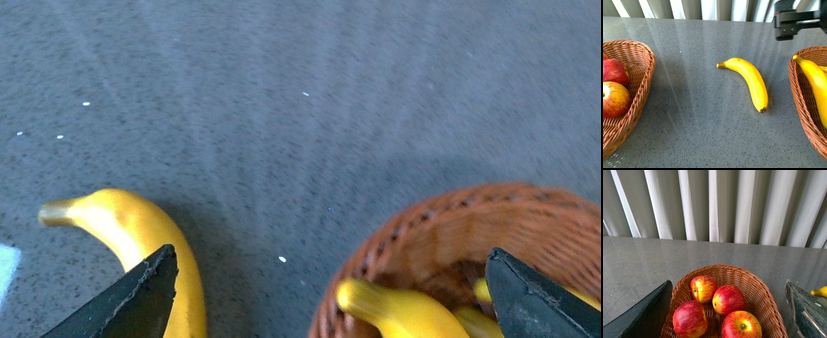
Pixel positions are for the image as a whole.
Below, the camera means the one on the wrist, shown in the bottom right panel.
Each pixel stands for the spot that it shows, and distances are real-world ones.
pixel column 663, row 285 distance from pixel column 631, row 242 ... 30 in
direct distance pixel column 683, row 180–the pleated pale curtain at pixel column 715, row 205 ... 6 in
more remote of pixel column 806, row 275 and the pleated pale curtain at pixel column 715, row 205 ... the pleated pale curtain at pixel column 715, row 205
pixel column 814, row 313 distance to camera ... 3 in
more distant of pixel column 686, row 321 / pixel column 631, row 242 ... pixel column 631, row 242
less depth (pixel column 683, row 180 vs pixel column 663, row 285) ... pixel column 663, row 285
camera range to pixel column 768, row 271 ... 20 in
